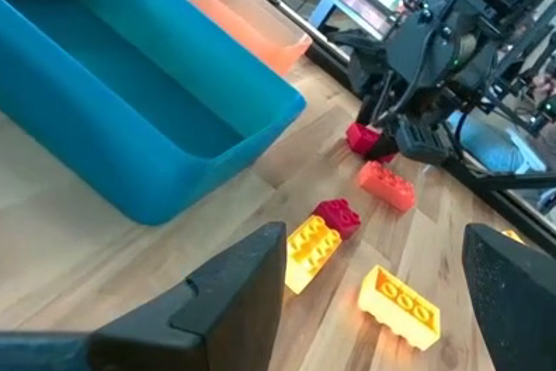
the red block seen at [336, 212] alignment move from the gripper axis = Left: 16 millimeters, down: 113 millimeters.
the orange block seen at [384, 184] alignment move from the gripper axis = Right: 35 millimeters, down: 133 millimeters.
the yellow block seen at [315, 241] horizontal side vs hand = Left.
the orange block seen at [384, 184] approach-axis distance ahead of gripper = 368 millimeters.
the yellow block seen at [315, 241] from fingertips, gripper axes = Left: 30 millimeters, down: 111 millimeters, forward: 202 millimeters.
